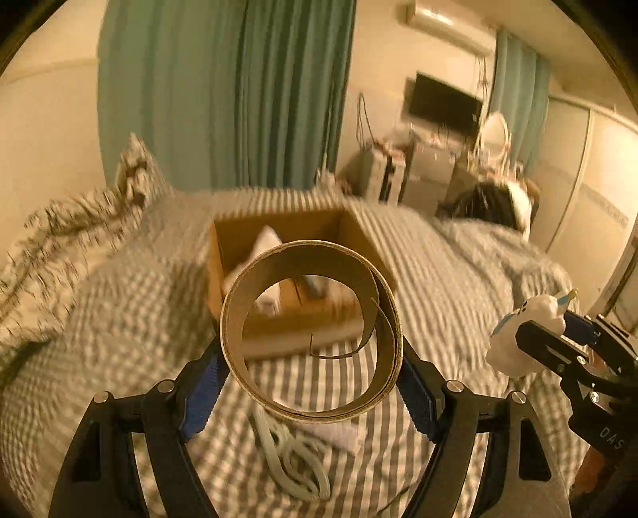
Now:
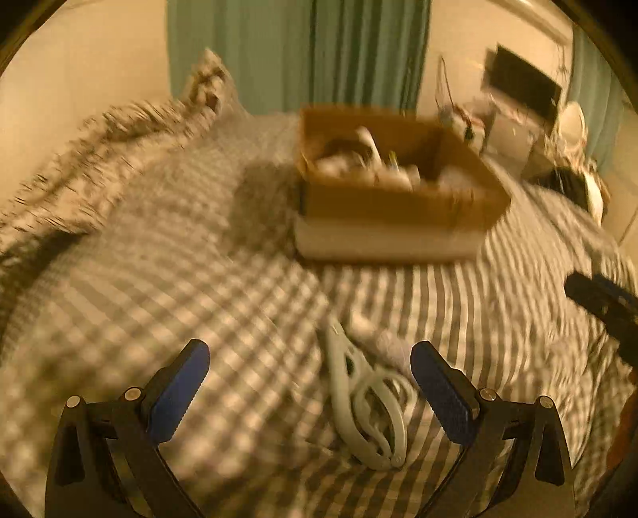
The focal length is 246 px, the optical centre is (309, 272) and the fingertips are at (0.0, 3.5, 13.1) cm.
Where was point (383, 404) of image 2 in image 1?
[305, 460]
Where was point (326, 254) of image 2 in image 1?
[247, 357]
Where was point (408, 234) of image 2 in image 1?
[304, 335]
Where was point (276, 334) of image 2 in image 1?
[221, 424]
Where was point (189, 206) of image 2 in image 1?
[133, 322]
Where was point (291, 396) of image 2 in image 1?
[240, 463]
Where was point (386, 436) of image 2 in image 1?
[313, 480]
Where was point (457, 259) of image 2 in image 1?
[357, 336]
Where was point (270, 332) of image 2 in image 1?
[216, 424]
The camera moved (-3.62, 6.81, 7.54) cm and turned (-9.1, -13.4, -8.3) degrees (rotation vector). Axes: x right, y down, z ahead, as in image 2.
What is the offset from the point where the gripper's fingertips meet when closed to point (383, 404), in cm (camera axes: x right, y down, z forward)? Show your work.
Same point in image 1: (305, 460)
Lens distortion: too large to triangulate
Estimated depth ≈ 16.8 cm
Right of the camera ≈ 5.8 cm
Down from the camera ≈ 10.4 cm
From the fingertips = (right, down, depth) − fingertips = (5.8, 10.4, 16.8) − (0.0, 3.5, 13.1) = (5.8, 6.9, 3.7) cm
Would the fingertips close on that exact spot? no
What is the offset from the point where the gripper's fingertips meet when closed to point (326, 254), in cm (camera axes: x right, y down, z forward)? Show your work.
Same point in image 1: (247, 357)
Lens distortion: too large to triangulate
Estimated depth ≈ 23.7 cm
Right of the camera = (x − centre x) × depth ÷ focal length = (326 − 309) × 23.7 ÷ 246 = 1.6 cm
Down from the camera = (y − centre y) × depth ÷ focal length = (254 − 272) × 23.7 ÷ 246 = -1.7 cm
From the fingertips = (right, down, depth) − fingertips = (1.6, -1.7, 23.7) − (0.0, 3.5, 13.1) = (1.6, -5.2, 10.6) cm
Would the fingertips close on that exact spot? no
